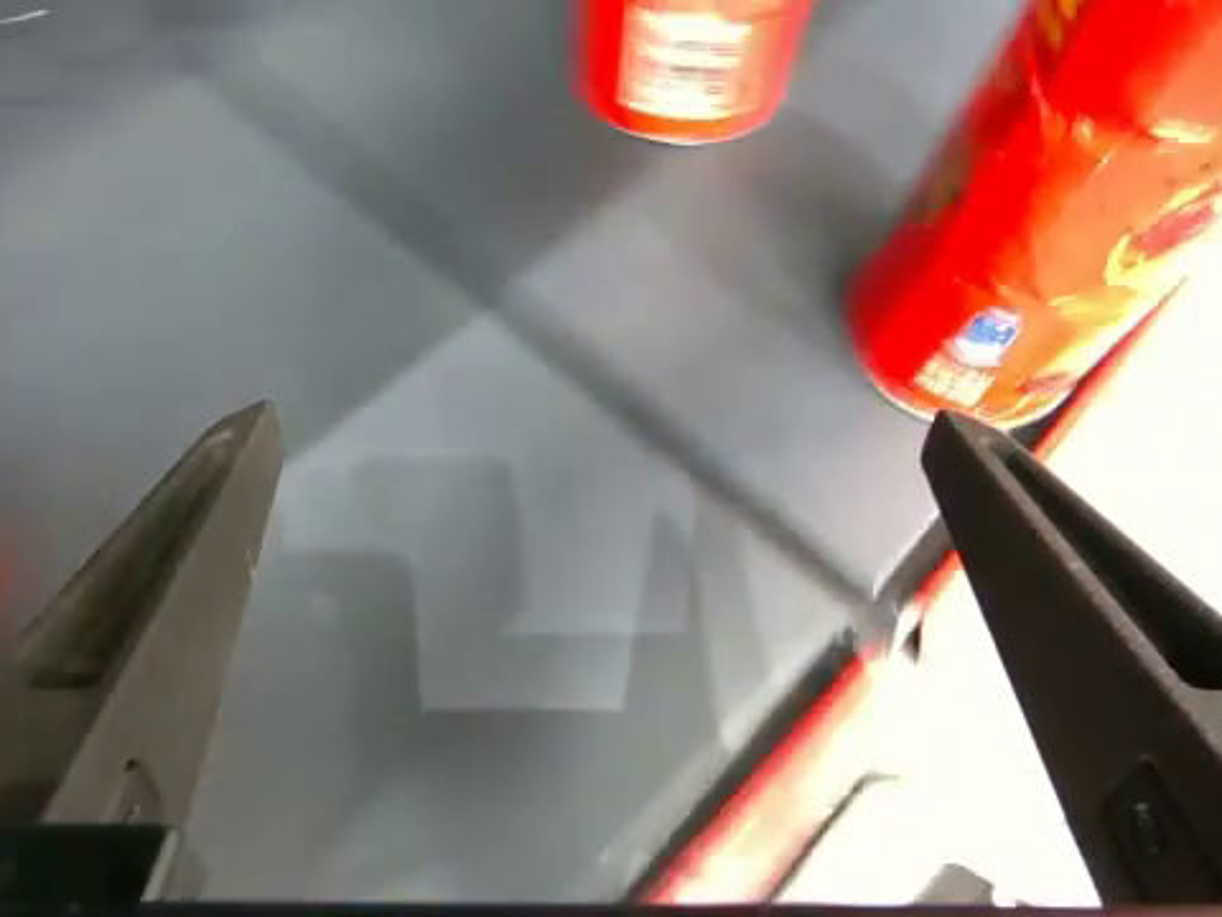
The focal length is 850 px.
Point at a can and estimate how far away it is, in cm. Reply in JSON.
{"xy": [1088, 177], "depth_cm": 16.8}
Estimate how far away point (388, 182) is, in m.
0.282
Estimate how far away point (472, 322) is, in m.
0.257
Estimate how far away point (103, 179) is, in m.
0.281
